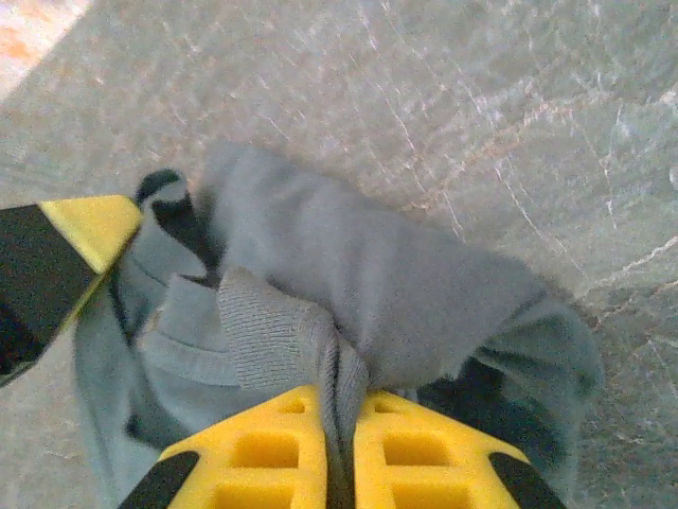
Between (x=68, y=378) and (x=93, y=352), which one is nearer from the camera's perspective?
(x=93, y=352)

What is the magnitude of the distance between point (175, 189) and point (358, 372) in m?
0.158

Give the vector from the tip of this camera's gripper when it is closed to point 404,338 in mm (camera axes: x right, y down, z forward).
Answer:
(15, -13, 13)

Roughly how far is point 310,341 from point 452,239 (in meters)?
0.079

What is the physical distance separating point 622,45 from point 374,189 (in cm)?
10.1

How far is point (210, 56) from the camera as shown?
0.275 meters

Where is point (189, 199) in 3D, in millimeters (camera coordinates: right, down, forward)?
(-76, -25, 203)

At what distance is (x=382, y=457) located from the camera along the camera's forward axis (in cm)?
6.3

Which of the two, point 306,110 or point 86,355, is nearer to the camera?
point 86,355

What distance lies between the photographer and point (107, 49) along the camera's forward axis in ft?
1.220

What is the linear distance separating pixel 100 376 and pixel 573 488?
7.35 inches

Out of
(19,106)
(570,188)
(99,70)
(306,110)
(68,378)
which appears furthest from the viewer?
(19,106)

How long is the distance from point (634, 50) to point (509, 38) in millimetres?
43

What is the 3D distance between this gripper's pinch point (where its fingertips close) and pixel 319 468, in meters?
0.033

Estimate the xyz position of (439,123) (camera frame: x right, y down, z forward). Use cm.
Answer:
(4.0, -5.3, 17.1)

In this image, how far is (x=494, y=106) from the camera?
0.159 metres

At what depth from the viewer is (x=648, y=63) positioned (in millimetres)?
131

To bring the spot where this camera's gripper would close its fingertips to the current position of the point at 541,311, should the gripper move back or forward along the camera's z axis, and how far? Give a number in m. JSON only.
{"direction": "forward", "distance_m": 0.024}

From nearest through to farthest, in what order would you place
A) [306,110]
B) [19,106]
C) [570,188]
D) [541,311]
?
[541,311]
[570,188]
[306,110]
[19,106]

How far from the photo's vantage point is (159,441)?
0.535ft

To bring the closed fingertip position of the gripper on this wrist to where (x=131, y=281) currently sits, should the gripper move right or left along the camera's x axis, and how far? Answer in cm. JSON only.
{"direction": "left", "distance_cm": 9.4}

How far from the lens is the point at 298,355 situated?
0.102m

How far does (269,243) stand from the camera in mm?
171

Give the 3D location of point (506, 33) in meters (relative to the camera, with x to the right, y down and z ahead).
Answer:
(0.064, -0.085, 0.160)

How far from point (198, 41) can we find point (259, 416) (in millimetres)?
287

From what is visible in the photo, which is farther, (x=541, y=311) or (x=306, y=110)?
(x=306, y=110)

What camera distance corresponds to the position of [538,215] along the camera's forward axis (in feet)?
0.471
